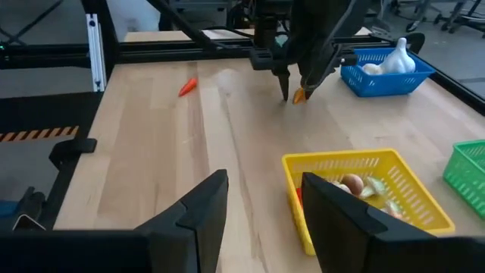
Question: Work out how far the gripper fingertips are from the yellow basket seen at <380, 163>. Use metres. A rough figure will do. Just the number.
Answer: 0.27

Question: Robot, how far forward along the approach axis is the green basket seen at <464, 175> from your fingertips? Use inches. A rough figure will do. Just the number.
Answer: 7

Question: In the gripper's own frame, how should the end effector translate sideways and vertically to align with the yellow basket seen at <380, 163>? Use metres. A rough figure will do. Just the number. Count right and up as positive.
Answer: (+0.17, -0.09)

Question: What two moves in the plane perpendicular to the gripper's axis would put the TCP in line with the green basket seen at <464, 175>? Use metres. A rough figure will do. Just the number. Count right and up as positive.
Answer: (+0.28, -0.10)

